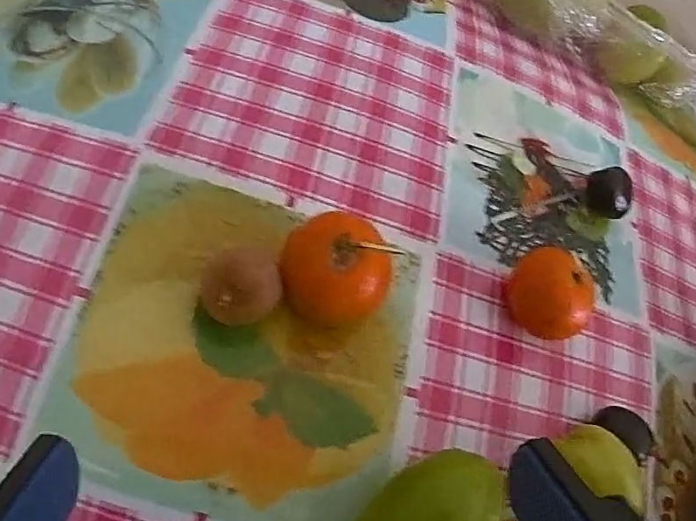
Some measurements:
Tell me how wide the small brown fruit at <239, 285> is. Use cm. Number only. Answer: 2.5
